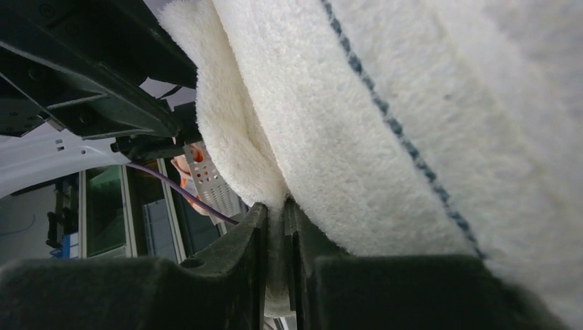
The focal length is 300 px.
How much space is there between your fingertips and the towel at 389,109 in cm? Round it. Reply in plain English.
About 9 cm straight-line.
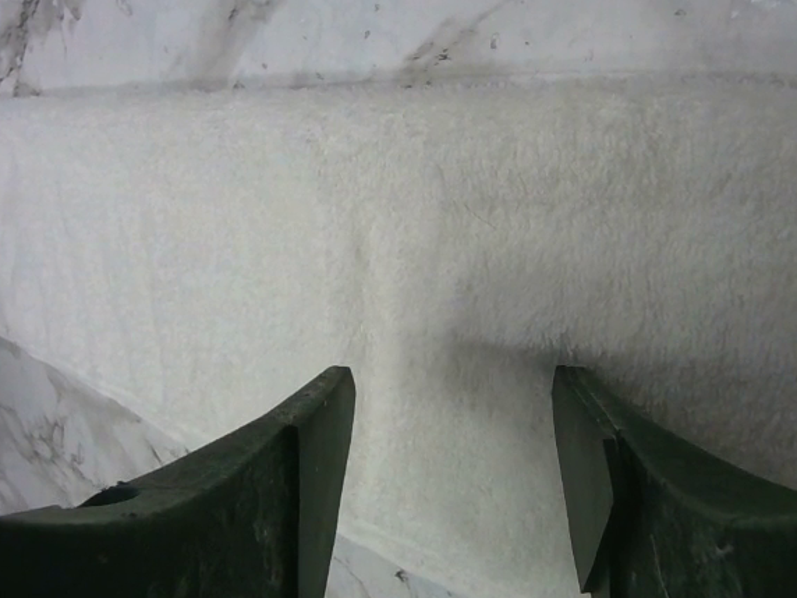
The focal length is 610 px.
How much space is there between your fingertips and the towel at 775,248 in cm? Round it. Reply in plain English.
About 8 cm straight-line.
